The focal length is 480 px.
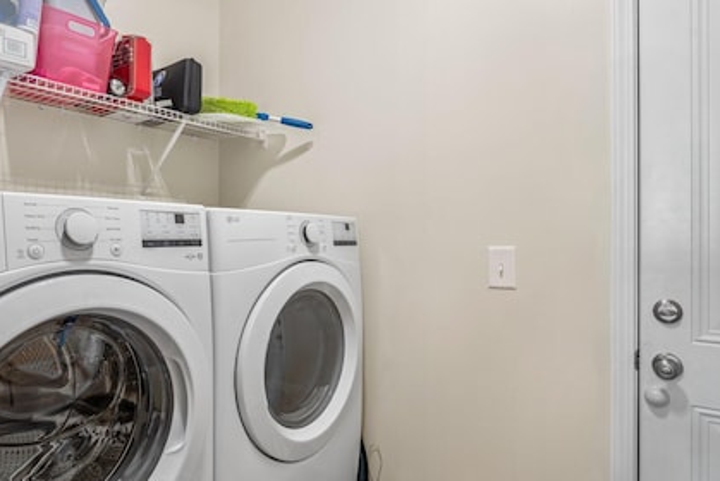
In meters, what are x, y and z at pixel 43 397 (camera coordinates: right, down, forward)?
(-0.65, 0.32, 0.92)

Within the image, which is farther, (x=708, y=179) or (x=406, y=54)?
(x=406, y=54)

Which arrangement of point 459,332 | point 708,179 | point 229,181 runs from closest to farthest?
point 708,179
point 459,332
point 229,181

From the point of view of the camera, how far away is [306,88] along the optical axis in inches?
72.1

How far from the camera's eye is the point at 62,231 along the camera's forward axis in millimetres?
796

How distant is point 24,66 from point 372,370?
4.41 ft

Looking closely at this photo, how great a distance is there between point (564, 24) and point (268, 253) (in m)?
1.01

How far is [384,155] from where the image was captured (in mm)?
1652

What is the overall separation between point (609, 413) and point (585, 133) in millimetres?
733

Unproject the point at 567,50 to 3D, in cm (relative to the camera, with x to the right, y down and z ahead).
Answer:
(55, -51, 136)

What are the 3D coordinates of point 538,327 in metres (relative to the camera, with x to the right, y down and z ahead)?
(0.49, 0.24, 1.40)

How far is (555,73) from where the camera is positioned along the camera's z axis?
1.38 m

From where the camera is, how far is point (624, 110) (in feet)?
4.21

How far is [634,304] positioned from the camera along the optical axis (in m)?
1.28

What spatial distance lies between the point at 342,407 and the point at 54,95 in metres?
1.26

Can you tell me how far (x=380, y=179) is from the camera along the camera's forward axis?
65.4 inches

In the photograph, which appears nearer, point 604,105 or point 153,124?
point 604,105

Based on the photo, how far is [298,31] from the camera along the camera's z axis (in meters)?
1.86

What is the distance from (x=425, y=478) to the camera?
61.6 inches

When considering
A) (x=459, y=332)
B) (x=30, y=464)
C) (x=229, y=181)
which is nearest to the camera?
(x=30, y=464)

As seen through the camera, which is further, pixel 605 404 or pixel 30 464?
pixel 605 404

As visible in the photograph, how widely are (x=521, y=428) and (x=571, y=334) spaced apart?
0.31 meters

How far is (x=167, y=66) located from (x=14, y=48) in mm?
748
